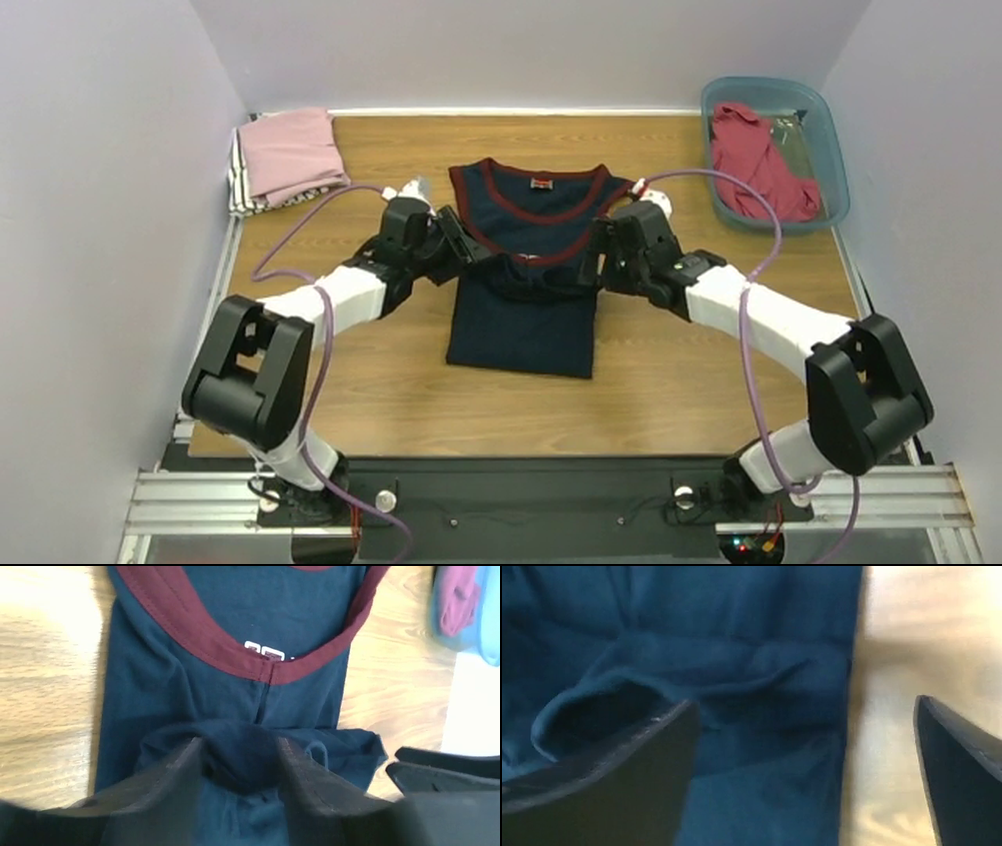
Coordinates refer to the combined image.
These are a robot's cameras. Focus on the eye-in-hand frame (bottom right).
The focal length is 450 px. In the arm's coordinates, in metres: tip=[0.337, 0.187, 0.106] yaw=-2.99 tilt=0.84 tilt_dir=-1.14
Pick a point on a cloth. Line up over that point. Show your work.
Cloth: pixel (680, 601)
Going straight down, the gripper lands at: (858, 677)
Gap right in the picture ≈ -0.094 m
Gap up in the picture ≈ 0.039 m
Picture right, in the arm's axes = (cos(yaw), sin(yaw)) = (cos(-2.99), sin(-2.99)) = (-0.989, -0.151)
Picture up, in the arm's axes = (-sin(yaw), cos(yaw)) = (0.151, -0.989)
Move = gap right × picture right + gap up × picture up = -0.094 × (-0.989, -0.151) + 0.039 × (0.151, -0.989) = (0.099, -0.024) m
Target = tip + move = (0.337, 0.187) + (0.099, -0.024) = (0.436, 0.163) m
Length of the move = √(0.099² + (-0.024)²) = 0.102 m
Already lined up (within 0.02 m)? 0.102 ≥ 0.02, so no
